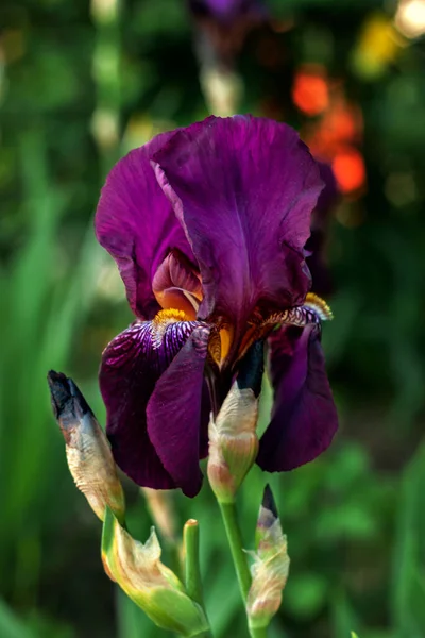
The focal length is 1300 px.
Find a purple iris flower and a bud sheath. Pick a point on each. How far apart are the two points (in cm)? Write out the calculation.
Purple iris flower: pixel (214, 295), depth ≈ 40.7 cm
Bud sheath: pixel (86, 448), depth ≈ 41.7 cm
Gap in the image plane ≈ 6.4 cm
Depth gap = 41.7 − 40.7 = 1.0 cm
Distance = √(gap in the image plane² + depth gap²) = √(6.4² + 1.0²) = 6.5 cm
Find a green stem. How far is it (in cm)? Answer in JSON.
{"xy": [193, 567], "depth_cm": 41.5}
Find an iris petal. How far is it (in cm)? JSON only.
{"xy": [242, 212], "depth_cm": 40.9}
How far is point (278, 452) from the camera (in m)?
0.416
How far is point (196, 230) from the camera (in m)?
0.405
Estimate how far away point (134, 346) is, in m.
0.421
